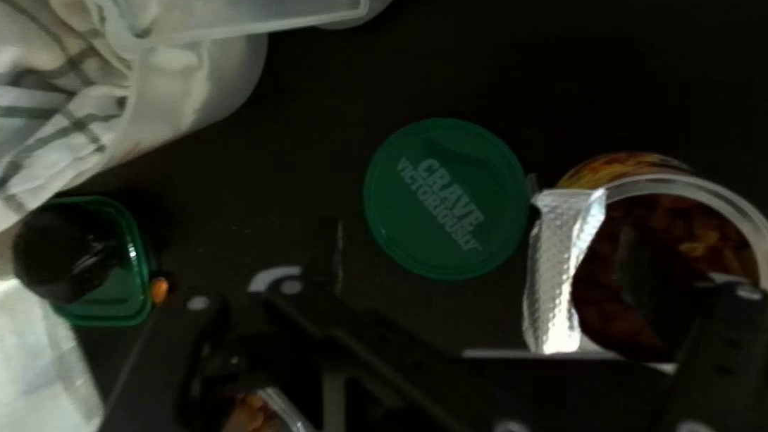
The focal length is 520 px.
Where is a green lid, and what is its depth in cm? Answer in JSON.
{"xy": [445, 199], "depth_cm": 27.2}
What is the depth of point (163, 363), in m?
0.090
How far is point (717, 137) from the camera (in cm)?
23.5
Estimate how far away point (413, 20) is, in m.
0.265
